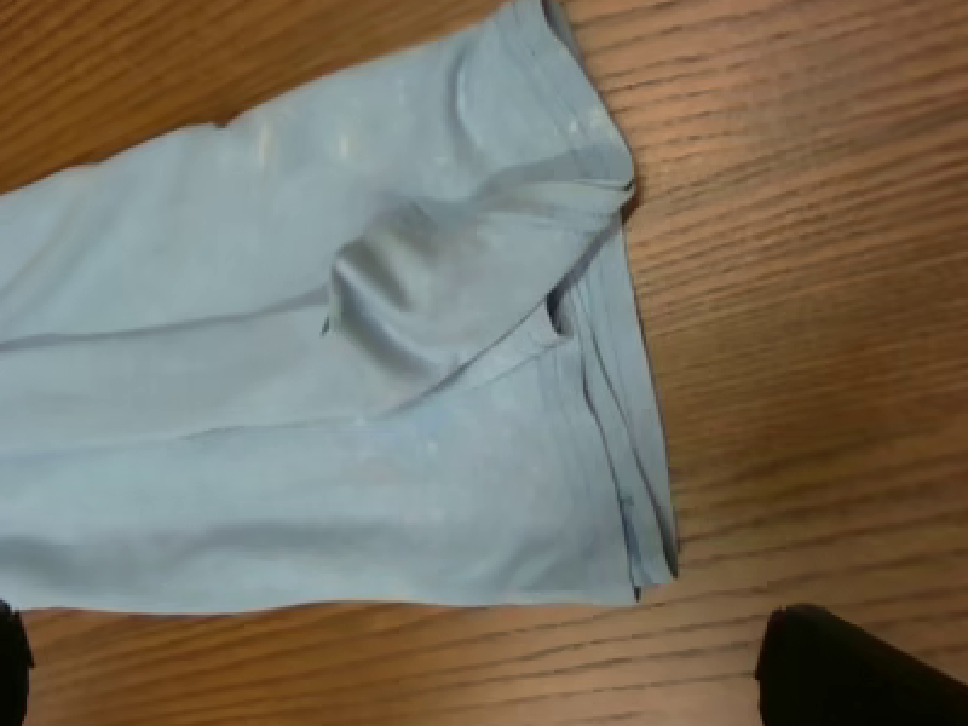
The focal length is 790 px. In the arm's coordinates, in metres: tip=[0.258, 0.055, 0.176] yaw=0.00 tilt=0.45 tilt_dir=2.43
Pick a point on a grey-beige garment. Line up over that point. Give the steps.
Grey-beige garment: pixel (235, 376)
Where the gripper would land: (581, 388)
Offset right in the picture ≈ -0.136 m
Offset up in the picture ≈ -0.004 m
Picture right, in the arm's axes = (cos(yaw), sin(yaw)) = (cos(0.00), sin(0.00)) = (1.000, 0.000)
Picture up, in the arm's axes = (-sin(yaw), cos(yaw)) = (0.000, 1.000)
Move = offset right · picture right + offset up · picture up = -0.136 · (1.000, 0.000) + (-0.004) · (0.000, 1.000) = (-0.136, -0.004) m
New position = tip + move = (0.258, 0.055) + (-0.136, -0.004) = (0.122, 0.051) m
Length of the move = √((-0.136)² + (-0.004)²) = 0.136 m
Lined up to begin with (within 0.02 m)? 0.136 ≥ 0.02, so no
